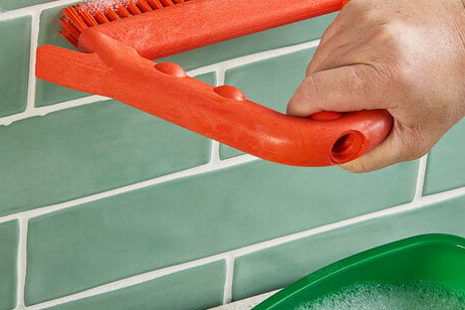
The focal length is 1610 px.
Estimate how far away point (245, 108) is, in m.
0.89
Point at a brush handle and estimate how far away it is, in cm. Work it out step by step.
Pixel: (212, 105)
Endpoints: (37, 56), (369, 150)
Apparent size = √((369 - 37)² + (150 - 56)²) = 345 px
Real size ≈ 19.5 cm
Depth = focal length × real size / apparent size = 1610 × 19.5 / 345 = 91.0 cm
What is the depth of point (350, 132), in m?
0.90
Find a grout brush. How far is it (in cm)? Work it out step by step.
Pixel: (211, 22)
Endpoints: (42, 46), (392, 119)
Apparent size = √((392 - 42)² + (119 - 46)²) = 358 px
Real size ≈ 22.1 cm
Depth = focal length × real size / apparent size = 1610 × 22.1 / 358 = 99.4 cm
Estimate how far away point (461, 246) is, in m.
1.11
